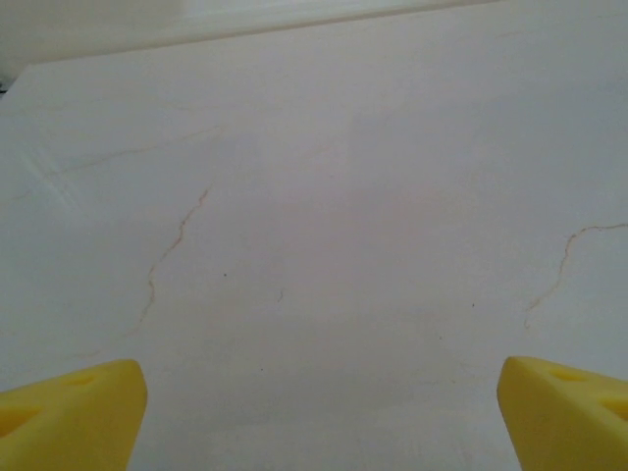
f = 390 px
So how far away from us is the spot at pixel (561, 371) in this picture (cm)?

8.2 cm

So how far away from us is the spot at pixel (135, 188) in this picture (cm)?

25.8 cm

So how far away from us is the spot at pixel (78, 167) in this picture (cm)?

28.1 cm

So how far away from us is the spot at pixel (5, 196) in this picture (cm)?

26.8 cm

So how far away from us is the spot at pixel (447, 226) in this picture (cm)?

21.0 cm

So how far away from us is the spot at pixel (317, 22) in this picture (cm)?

40.5 cm

